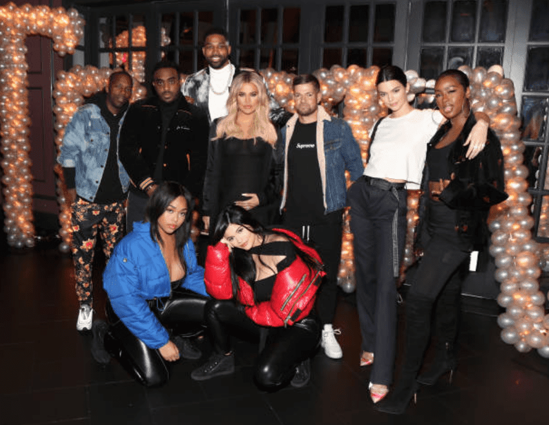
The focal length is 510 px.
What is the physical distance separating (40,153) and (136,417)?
5.05 meters

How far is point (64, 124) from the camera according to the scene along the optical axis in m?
5.73

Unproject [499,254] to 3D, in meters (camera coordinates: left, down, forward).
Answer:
(-1.68, 0.31, 3.84)

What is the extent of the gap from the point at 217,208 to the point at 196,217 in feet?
6.16

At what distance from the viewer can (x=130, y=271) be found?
292 cm

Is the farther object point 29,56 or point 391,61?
point 29,56

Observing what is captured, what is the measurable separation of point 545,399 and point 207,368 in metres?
2.04

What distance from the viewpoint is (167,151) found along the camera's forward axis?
3.59 meters

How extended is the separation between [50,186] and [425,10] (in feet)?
16.6

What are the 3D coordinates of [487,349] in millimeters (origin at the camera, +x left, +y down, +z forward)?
(-1563, 1008, 3773)

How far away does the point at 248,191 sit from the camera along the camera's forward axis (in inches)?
131

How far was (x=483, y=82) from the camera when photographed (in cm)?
396

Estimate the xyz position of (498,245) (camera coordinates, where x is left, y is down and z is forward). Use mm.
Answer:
(-1683, 246, 3854)

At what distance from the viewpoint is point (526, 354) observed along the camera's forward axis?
3709 millimetres

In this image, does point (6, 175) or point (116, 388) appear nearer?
point (116, 388)

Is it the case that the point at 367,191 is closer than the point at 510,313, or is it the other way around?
the point at 367,191

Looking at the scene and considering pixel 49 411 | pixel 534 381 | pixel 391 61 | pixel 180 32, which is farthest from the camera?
pixel 180 32

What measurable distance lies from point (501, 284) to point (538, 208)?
123 centimetres

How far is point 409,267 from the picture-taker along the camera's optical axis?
489 centimetres

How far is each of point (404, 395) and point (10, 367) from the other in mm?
2430

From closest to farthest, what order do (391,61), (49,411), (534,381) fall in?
(49,411) → (534,381) → (391,61)

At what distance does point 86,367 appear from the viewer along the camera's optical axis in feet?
10.7

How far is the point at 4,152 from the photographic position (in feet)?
20.3
